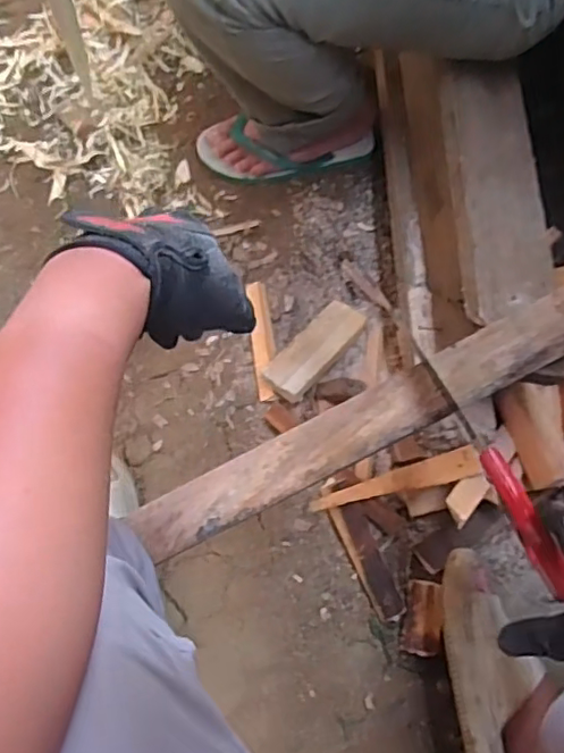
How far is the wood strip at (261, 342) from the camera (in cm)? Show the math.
Opposite edges: (256, 281), (269, 403)
True size ≈ 17.1 cm
Apparent size = √((269 - 256)² + (403 - 281)²) = 123 px
Focal length ≈ 640 px
Depth = focal length × true size / apparent size = 640 × 17.1 / 123 = 89.0 cm
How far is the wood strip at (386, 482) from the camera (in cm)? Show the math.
Opposite edges: (312, 511), (478, 459)
True size ≈ 21.5 cm
Apparent size = √((478 - 312)² + (511 - 459)²) = 174 px
Depth = focal length × true size / apparent size = 640 × 21.5 / 174 = 79.1 cm
